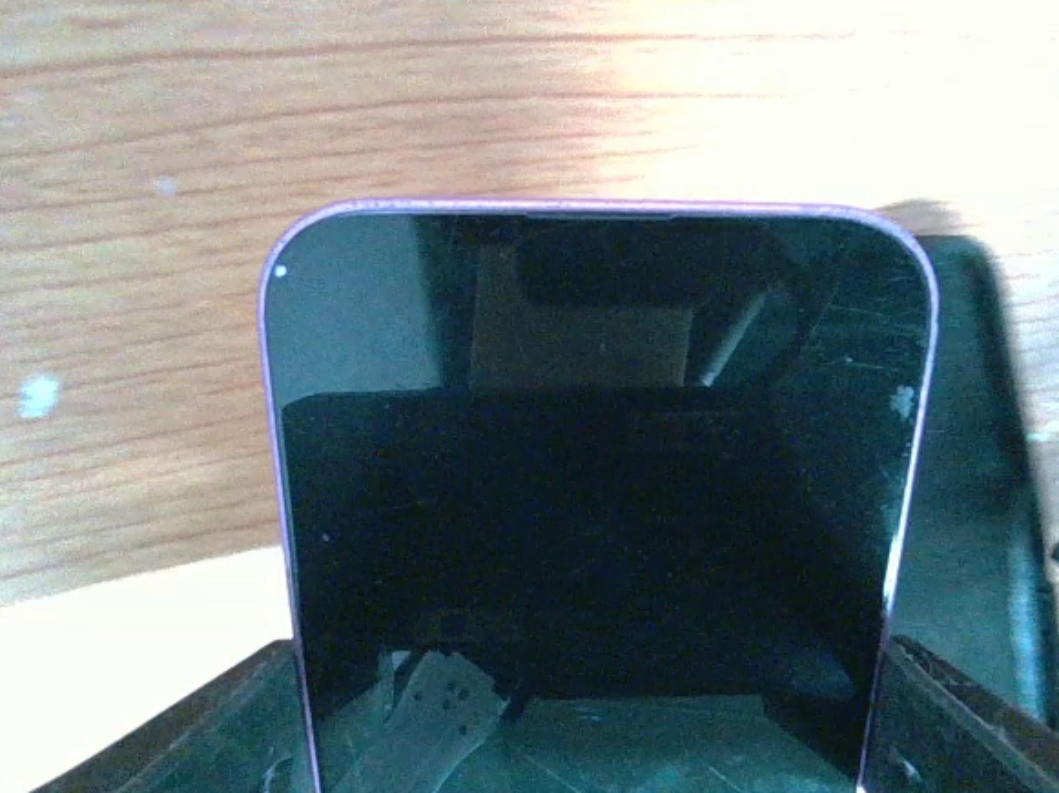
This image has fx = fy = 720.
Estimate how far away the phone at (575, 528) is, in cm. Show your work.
Physical span ~ 7.0 cm
Edge pixels: (283, 528), (903, 528)
Span in pixels = 903 - 283 = 620 px
Distance = focal length * physical span / span in pixels = 720 * 7.0 / 620 = 8.1 cm
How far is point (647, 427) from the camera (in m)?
0.08
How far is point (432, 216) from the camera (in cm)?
7.3
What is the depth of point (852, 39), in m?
0.12
